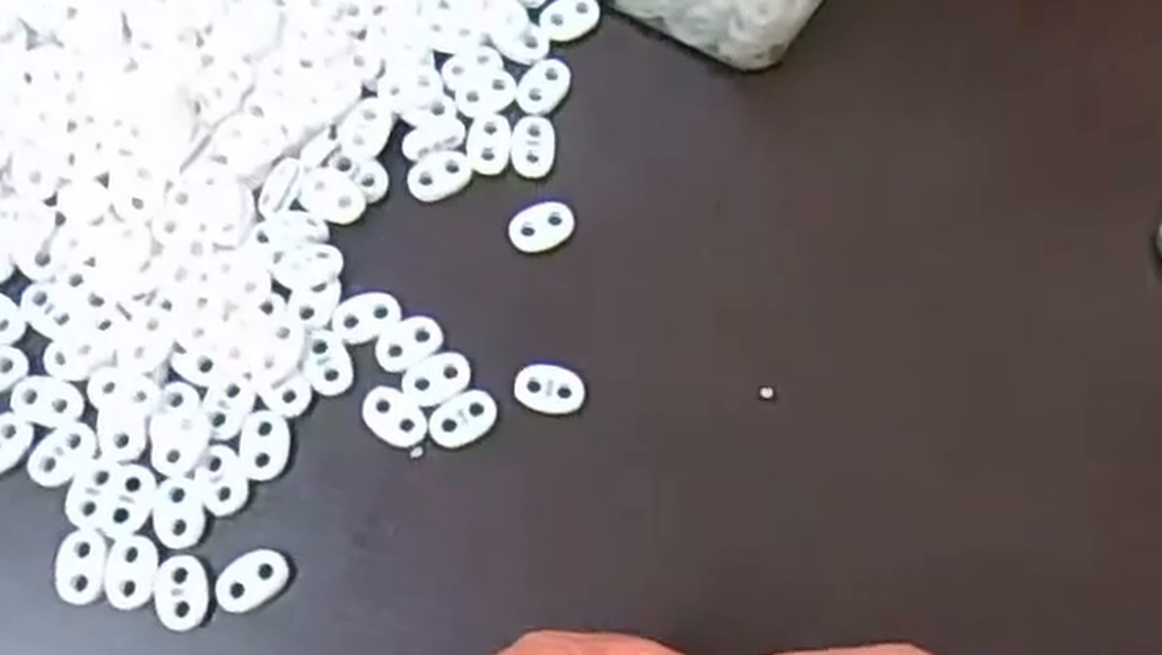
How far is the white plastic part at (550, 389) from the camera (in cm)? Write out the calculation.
Edge pixels: (513, 390), (587, 390)
Physical span ≈ 2.4 cm
Apparent span = 587 - 513 = 74 px
Focal length ≈ 1180 px
Distance from the camera = focal length × physical span / apparent span = 1180 × 2.4 / 74 = 38.3 cm
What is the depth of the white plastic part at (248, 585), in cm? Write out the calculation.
Edge pixels: (216, 601), (288, 559)
Physical span ≈ 2.6 cm
Apparent span = √((288 - 216)² + (601 - 559)²) = 83 px
Distance from the camera = focal length × physical span / apparent span = 1180 × 2.6 / 83 = 37.0 cm
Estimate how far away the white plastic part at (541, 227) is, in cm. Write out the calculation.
Edge pixels: (507, 227), (575, 227)
Physical span ≈ 2.3 cm
Apparent span = 575 - 507 = 68 px
Distance from the camera = focal length × physical span / apparent span = 1180 × 2.3 / 68 = 39.9 cm
